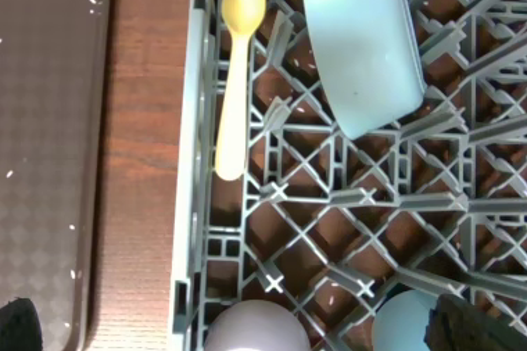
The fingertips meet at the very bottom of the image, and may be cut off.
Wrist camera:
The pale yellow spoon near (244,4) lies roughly 28.4 cm from the fingertips.
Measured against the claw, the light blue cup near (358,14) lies right.
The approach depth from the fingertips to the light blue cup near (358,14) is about 18.8 cm.
